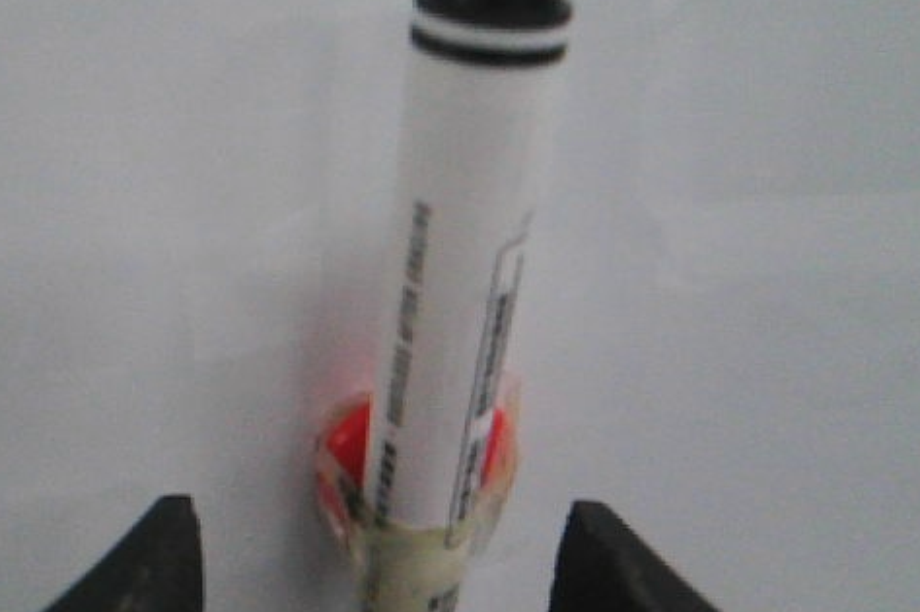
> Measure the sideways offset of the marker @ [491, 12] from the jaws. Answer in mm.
Right: 10 mm.
